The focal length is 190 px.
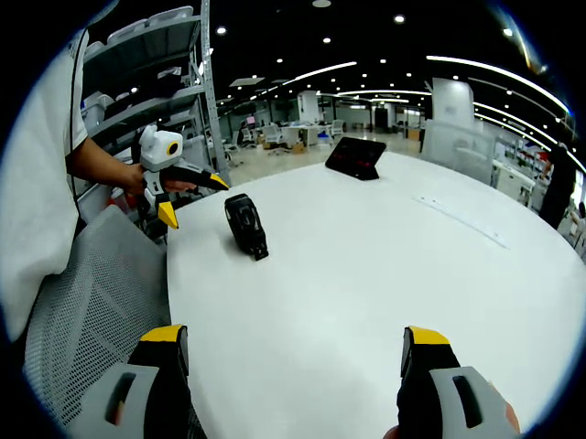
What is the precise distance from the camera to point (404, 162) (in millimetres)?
778

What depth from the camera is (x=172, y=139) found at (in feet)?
0.853

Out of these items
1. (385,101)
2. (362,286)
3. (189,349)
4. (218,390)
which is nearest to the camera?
(218,390)

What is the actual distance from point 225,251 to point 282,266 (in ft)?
0.373

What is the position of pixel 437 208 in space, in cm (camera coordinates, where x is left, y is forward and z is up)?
(-35.8, 39.4, 6.0)

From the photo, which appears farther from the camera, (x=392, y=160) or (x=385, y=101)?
(x=385, y=101)

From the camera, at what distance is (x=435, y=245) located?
0.287 m

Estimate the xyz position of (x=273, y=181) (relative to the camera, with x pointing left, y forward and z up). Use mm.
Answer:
(72, 602, 163)

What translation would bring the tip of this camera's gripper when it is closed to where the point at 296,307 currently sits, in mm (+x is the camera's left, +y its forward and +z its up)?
(4, 97, -29)

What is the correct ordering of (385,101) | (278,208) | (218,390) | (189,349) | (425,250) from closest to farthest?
(218,390), (189,349), (425,250), (278,208), (385,101)

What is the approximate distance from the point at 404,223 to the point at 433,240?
0.073m

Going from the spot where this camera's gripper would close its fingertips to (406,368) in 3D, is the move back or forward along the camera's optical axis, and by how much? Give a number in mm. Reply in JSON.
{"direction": "back", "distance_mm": 57}

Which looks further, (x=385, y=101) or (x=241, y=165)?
(x=385, y=101)

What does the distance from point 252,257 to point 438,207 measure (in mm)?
462

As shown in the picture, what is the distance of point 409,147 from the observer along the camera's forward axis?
3855 mm

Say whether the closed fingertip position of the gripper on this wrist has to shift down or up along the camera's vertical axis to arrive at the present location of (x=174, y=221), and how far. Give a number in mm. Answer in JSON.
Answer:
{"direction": "up", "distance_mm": 78}

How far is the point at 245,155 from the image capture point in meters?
4.110

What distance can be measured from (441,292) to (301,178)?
0.511 meters

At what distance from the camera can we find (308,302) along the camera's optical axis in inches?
8.98

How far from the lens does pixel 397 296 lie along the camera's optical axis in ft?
0.709

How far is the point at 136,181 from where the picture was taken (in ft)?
0.907

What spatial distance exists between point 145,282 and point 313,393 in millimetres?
296

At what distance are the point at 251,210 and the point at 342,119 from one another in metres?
6.012

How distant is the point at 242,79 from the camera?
340.0 cm

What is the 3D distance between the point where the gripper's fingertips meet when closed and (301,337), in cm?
8.1

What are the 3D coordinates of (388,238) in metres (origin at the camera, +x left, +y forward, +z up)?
(-0.166, 0.319, -0.010)

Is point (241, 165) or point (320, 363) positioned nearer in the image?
point (320, 363)
